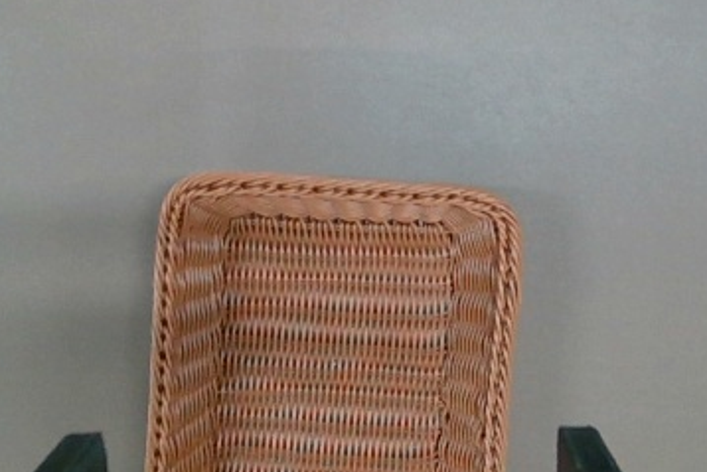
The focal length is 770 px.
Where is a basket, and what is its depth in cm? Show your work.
Position in the image: (338, 188)
Edges: (151, 401), (506, 419)
Span in pixels = sqrt((506 - 151)**2 + (419 - 401)**2) = 355 px
Physical span ~ 24.2 cm
Depth = focal length * physical span / span in pixels = 770 * 24.2 / 355 = 52.5 cm
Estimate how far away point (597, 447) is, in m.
0.14
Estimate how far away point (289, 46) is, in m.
0.57
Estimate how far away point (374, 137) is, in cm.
57.1
